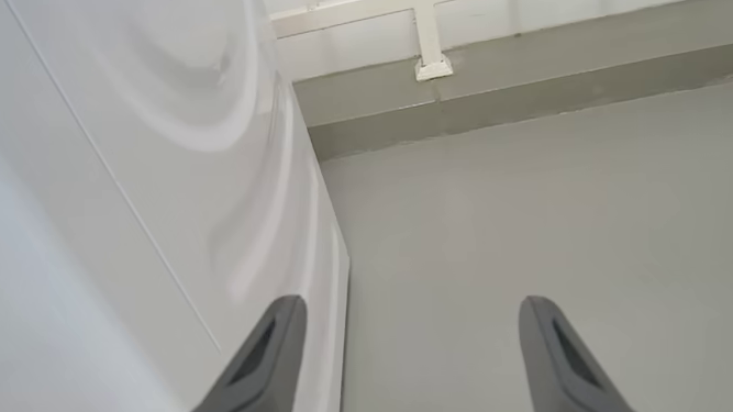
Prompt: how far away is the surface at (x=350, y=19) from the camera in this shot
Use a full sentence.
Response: The range from the camera to the surface at (x=350, y=19) is 101.0 cm.

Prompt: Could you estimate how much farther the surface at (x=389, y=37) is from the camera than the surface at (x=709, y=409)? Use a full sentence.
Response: Taking the surface at (x=709, y=409) as the reference, the surface at (x=389, y=37) is farther away by 59.9 cm.

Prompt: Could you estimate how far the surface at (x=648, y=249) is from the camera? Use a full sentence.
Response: Measured from the camera, the surface at (x=648, y=249) is 67.0 cm away.

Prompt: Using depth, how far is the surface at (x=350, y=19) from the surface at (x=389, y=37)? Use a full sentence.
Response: Between the surface at (x=350, y=19) and the surface at (x=389, y=37), the distance is 10.3 cm.

